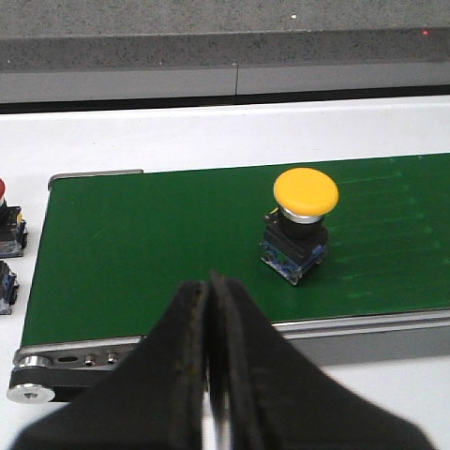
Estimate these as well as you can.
Prompt: Width across the yellow button at (306,191), please. Answer in a sentence.
Response: The true width of the yellow button at (306,191) is 0.038 m.

Prompt: If I'm looking through this camera, how far away is the yellow button at (306,191)? Answer in a sentence.
Response: From the lens, the yellow button at (306,191) is about 0.277 m away.

Prompt: Estimate the true distance between the green conveyor belt at (416,224) and the yellow button at (306,191). Answer in a sentence.
Response: Measured point to point, the green conveyor belt at (416,224) and the yellow button at (306,191) are 0.126 m apart.

